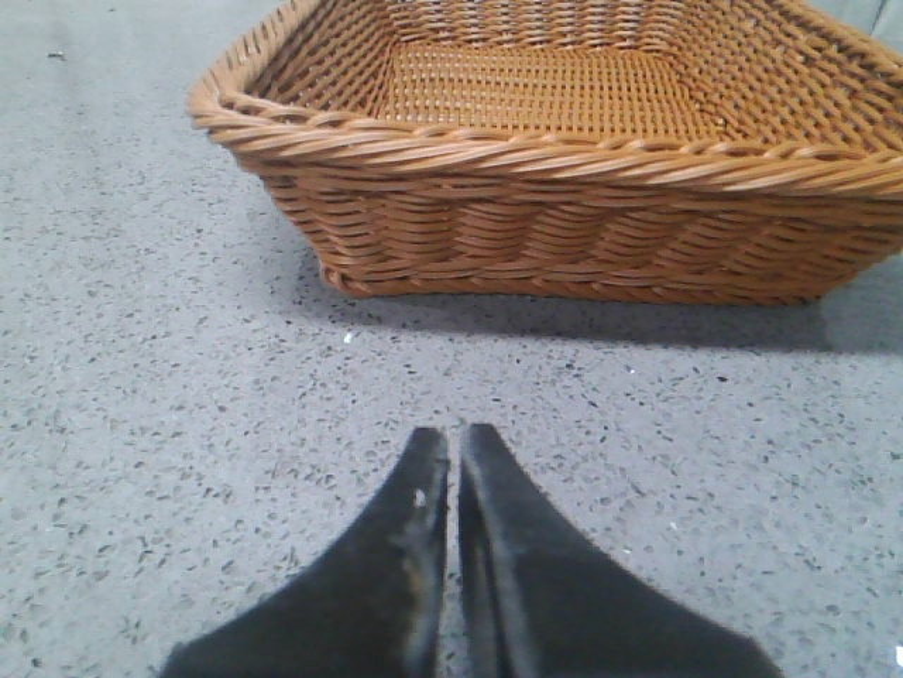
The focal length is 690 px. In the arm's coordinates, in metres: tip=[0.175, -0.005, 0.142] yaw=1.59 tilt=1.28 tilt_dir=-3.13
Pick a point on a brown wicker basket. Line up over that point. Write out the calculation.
Brown wicker basket: at (565, 185)
Spot straight below the gripper: (431, 639)
Gap right in the image ~ 0.029 m
Gap up in the image ~ 0.093 m
Image right, in the arm's axes = (cos(yaw), sin(yaw)) = (cos(1.59), sin(1.59)) = (-0.019, 1.000)
Image up, in the arm's axes = (-sin(yaw), cos(yaw)) = (-1.000, -0.019)
Move = gap right * image right + gap up * image up = 0.029 * (-0.019, 1.000) + 0.093 * (-1.000, -0.019) = (-0.094, 0.027) m
New position = tip + move = (0.175, -0.005) + (-0.094, 0.027) = (0.081, 0.022) m
Length of the move = sqrt((-0.094)**2 + 0.027**2) = 0.098 m
Lined up to begin with (within 0.02 m)? 0.098 >= 0.02, so no
